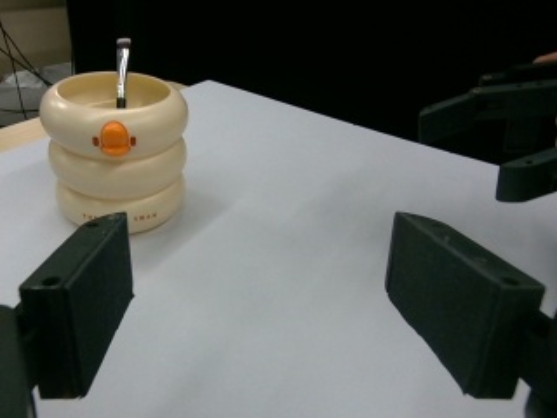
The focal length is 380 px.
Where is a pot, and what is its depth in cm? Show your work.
Location: (115, 162)
Opposite edges: (49, 152), (185, 152)
Span in the image = 185 - 49 = 136 px
True span ~ 9.6 cm
Distance from the camera = focal length * true span / span in the image = 380 * 9.6 / 136 = 26.8 cm
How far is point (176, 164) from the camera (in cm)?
28.4
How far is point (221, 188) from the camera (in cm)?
36.4
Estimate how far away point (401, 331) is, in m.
0.246
